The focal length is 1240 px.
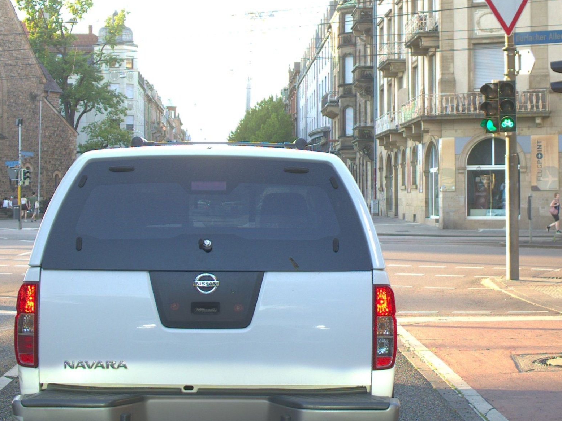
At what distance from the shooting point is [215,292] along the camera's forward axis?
5.54 meters

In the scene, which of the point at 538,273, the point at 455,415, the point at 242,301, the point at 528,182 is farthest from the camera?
the point at 528,182

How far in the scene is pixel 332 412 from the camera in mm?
5433

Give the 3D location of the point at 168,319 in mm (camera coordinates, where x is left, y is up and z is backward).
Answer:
(493, -476, -5442)

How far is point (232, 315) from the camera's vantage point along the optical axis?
5483 millimetres

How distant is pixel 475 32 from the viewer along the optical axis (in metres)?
51.0

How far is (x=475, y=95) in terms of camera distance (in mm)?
50730

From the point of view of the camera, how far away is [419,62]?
61354mm

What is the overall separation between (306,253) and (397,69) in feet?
194

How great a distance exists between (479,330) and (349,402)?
26.1 feet

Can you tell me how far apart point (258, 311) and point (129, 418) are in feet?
2.39

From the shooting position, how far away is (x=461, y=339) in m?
12.6

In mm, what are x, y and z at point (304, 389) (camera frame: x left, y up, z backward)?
(-105, -785, -5469)

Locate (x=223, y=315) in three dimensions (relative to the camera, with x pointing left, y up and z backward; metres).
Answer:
(0.26, -0.46, -5.48)

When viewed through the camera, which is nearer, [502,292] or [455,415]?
[455,415]

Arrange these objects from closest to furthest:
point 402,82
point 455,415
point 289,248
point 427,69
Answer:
point 289,248, point 455,415, point 427,69, point 402,82

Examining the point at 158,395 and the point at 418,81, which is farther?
the point at 418,81

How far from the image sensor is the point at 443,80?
54.9 metres

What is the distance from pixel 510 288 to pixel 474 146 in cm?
3278

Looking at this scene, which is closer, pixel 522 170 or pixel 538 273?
pixel 538 273

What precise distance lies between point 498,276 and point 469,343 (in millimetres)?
9140

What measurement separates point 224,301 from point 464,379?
5.13 metres

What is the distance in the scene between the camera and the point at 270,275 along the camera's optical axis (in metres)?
5.58
